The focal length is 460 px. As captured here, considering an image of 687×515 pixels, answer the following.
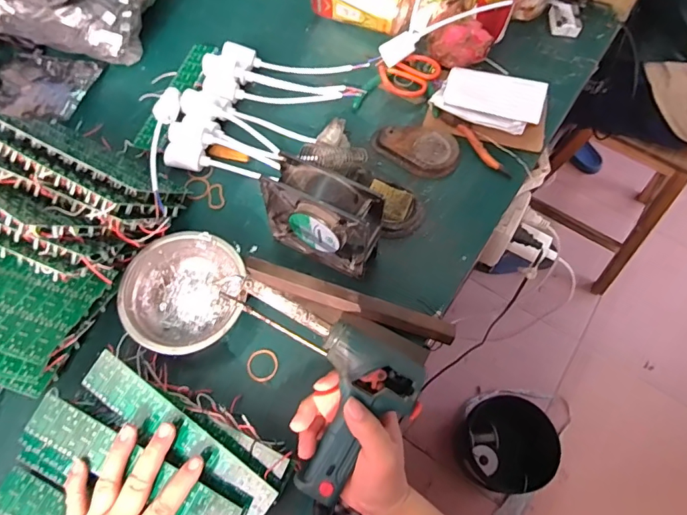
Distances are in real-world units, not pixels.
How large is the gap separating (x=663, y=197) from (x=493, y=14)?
70.5 centimetres

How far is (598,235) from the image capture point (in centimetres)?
122.5

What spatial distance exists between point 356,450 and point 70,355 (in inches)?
12.30

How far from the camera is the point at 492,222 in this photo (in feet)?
1.842

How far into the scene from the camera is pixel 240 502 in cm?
38.6

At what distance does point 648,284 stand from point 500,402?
68.7 centimetres

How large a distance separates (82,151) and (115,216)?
0.122 meters

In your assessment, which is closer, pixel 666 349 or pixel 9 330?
pixel 9 330

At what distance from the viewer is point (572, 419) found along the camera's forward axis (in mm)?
1182

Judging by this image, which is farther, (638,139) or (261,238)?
(638,139)

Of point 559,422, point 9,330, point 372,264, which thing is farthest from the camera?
point 559,422

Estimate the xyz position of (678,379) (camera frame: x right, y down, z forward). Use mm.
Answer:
(907, 332, 1243)

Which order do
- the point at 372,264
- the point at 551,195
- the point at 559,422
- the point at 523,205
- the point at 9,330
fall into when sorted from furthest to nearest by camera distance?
the point at 551,195 → the point at 559,422 → the point at 523,205 → the point at 372,264 → the point at 9,330

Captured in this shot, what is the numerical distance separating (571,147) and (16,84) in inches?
43.24

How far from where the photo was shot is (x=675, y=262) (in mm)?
1428

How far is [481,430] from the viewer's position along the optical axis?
44.29 inches

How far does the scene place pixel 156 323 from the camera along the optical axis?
484 millimetres

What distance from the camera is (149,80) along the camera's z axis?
2.178ft

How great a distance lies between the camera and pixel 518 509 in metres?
1.082

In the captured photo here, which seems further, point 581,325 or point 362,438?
point 581,325

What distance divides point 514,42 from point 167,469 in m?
0.749

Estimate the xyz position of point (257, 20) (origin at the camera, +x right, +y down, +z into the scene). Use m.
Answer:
(-0.138, -0.381, 0.741)

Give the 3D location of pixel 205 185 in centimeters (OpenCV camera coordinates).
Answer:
(-17.4, -9.1, 58.0)
